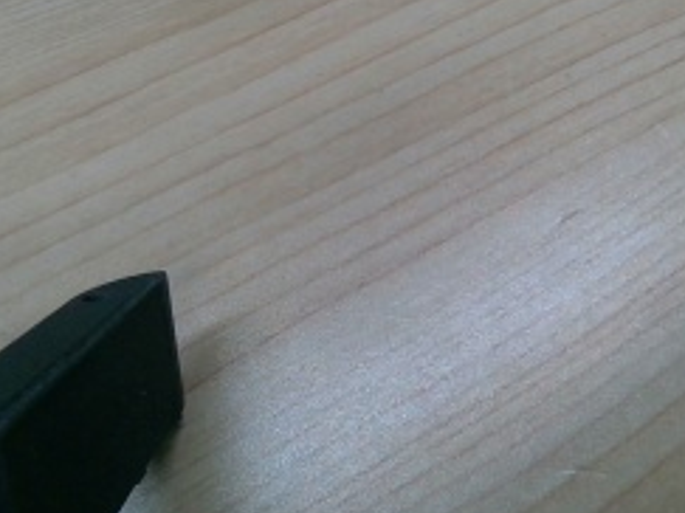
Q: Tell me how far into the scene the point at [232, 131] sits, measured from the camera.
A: 11.8 centimeters
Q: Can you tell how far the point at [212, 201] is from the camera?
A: 11.1 centimeters
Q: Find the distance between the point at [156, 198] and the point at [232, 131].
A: 1.9 centimeters
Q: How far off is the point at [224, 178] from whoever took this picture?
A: 11.3 centimeters
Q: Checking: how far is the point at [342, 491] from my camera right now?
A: 8.7 centimeters
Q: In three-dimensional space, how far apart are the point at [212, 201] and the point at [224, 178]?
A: 0.5 centimeters
